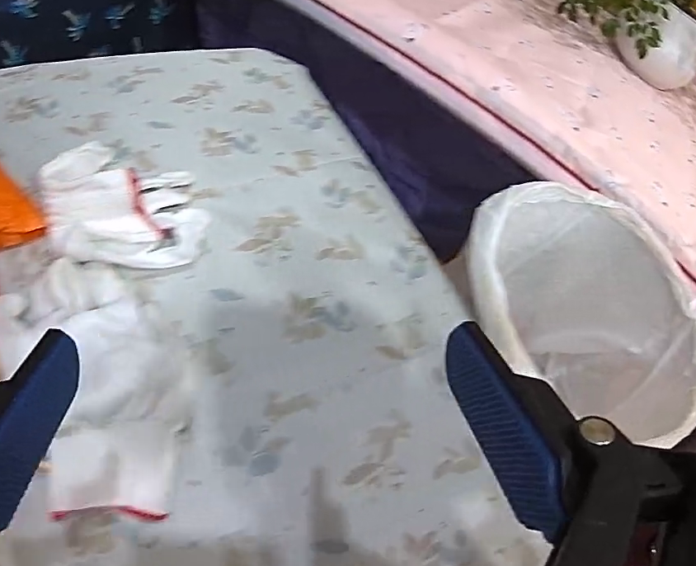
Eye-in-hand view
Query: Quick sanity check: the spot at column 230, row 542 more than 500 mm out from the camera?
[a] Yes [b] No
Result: b
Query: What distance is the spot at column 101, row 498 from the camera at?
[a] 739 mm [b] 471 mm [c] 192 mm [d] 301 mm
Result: c
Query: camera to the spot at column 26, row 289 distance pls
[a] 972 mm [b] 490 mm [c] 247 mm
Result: c
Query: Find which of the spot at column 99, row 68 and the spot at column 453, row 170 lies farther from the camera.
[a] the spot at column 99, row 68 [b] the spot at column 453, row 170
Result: b
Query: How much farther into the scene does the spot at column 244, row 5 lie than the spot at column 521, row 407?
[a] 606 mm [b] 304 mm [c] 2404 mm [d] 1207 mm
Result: a
